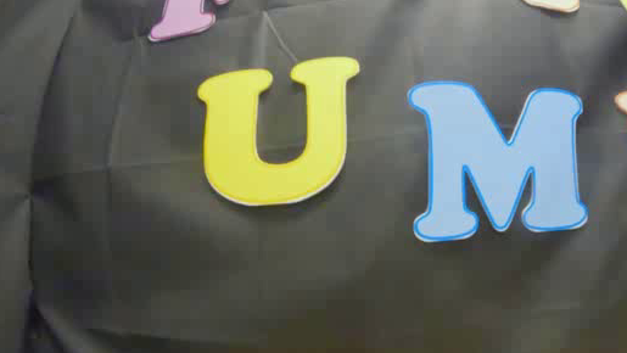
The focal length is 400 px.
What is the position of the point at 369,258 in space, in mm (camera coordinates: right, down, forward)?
(84, 142, 570)

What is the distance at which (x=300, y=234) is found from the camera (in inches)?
23.57

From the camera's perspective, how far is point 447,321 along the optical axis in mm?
529

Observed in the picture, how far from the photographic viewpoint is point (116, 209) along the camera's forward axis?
0.679 metres

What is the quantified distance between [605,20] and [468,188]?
529 millimetres

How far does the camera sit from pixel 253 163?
0.633 m

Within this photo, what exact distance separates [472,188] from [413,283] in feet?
0.631

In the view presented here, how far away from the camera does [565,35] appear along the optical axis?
575mm

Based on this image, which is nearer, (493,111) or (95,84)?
(493,111)

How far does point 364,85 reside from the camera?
626 millimetres

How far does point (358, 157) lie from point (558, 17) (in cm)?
51.0

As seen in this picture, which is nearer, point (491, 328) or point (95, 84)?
point (491, 328)

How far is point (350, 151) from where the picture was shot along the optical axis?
0.608 m

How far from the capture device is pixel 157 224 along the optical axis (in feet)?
2.143

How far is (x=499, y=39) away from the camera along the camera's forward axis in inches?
23.52

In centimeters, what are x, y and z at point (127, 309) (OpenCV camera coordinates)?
(-36.9, 26.9, 64.0)

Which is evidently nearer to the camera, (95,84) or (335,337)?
(335,337)

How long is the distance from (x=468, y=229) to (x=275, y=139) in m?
0.349

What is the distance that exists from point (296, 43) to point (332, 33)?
68 millimetres

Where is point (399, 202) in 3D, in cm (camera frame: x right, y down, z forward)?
(13.1, 4.5, 57.7)

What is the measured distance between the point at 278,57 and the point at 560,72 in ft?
1.656
